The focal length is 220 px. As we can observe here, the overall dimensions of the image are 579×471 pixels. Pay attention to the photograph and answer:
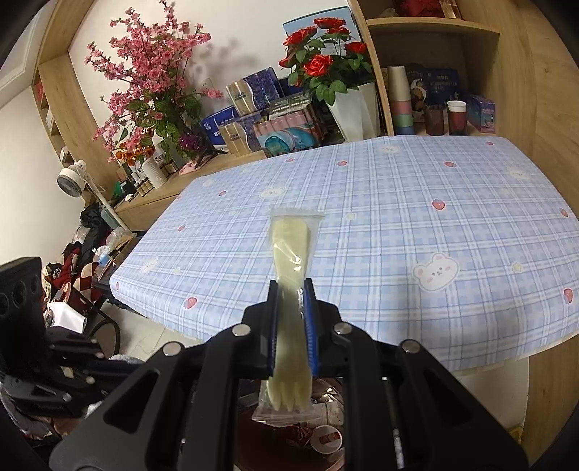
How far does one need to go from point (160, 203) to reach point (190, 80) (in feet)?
2.382

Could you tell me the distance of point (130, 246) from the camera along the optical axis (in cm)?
98.6

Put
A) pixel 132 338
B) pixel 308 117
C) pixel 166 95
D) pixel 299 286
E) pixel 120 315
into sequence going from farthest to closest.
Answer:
pixel 120 315
pixel 132 338
pixel 166 95
pixel 308 117
pixel 299 286

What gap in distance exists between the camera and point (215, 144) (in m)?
1.104

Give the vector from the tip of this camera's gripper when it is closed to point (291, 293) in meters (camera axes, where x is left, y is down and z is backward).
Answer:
(0.000, -0.004, 0.014)

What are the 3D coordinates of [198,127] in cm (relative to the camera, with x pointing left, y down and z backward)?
(48.9, -55.8, -102.4)

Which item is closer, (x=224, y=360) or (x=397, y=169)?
(x=224, y=360)

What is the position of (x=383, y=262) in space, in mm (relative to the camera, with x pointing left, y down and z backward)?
(-130, 42, -289)

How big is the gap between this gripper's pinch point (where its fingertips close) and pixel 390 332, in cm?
16.2

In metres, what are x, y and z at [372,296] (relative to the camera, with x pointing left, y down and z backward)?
(-0.103, 0.081, -0.259)

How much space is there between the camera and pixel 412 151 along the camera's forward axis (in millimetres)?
474

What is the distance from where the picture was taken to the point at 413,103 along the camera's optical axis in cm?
61.4

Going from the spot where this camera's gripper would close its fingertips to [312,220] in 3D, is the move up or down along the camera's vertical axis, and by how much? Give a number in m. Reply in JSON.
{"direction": "up", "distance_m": 0.045}

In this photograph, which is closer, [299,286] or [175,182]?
[299,286]

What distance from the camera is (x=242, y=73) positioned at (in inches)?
33.95

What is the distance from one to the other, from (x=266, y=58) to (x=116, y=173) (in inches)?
68.94

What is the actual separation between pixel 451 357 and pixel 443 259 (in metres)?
0.134

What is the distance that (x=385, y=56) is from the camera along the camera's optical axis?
2.015 ft

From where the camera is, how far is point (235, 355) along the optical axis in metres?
0.067

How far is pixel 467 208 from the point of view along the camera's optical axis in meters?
0.291

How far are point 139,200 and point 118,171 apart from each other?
794mm

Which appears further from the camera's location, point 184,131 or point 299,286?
point 184,131

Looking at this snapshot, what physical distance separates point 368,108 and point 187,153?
0.995 metres

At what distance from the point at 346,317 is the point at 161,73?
3.757ft

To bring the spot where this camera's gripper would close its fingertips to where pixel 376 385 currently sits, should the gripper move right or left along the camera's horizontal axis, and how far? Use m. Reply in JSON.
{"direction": "right", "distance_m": 0.024}

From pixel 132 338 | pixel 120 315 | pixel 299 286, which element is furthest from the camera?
pixel 120 315

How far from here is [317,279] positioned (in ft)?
1.013
